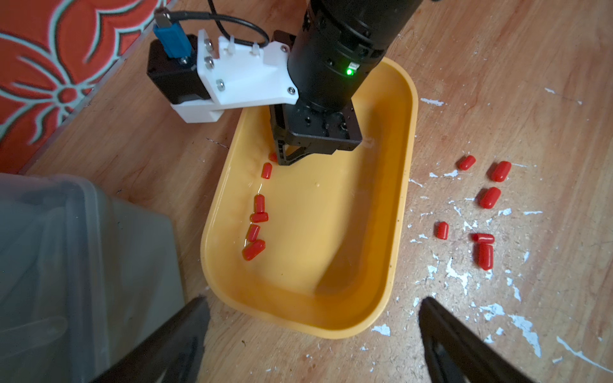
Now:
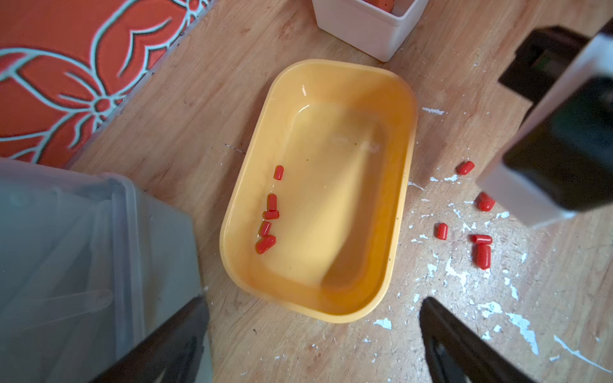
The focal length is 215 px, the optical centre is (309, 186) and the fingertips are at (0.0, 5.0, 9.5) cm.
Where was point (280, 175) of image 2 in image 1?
[269, 173]
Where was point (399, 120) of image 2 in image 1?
[397, 111]
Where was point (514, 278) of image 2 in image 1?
[516, 278]
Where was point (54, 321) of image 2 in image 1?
out of view
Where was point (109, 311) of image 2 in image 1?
[62, 342]
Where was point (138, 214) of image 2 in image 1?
[101, 222]
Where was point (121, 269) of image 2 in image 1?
[79, 290]
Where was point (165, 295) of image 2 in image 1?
[141, 312]
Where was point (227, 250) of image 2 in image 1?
[209, 258]
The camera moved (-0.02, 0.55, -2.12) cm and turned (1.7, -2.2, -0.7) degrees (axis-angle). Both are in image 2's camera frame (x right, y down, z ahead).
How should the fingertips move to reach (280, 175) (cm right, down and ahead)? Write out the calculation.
Same point in image 1: (269, 173)
Lens distortion: small
With the camera's turn undone = (269, 173) rotated by (-1.7, 2.2, 0.7) degrees = (278, 179)
Shift in y = 179 - 175 = 4 px, too small to triangulate
Depth by eye ≈ 28.6 cm
Right of the camera ≈ -3.7 cm
Down from the camera ≈ -1.3 cm
Offset = (right, down, depth) - fingertips = (-3.7, -1.3, 28.6) - (0.0, 5.0, 9.5) = (-3.7, -6.3, 19.1) cm
Between the fingers? no
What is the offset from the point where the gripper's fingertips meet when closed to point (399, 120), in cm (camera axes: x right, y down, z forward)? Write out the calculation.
Same point in image 1: (397, 111)
Lens distortion: small
With the camera's turn undone = (397, 111) rotated by (-1.7, 2.2, 0.7) degrees = (407, 118)
Shift in x = 407 - 399 = 8 px, too small to triangulate
Depth by eye ≈ 26.3 cm
Right of the camera ≈ 11.0 cm
Down from the camera ≈ -7.5 cm
Offset = (right, down, depth) - fingertips = (11.0, -7.5, 26.3) - (0.0, 5.0, 9.5) = (11.0, -12.5, 16.8) cm
Between the fingers? no
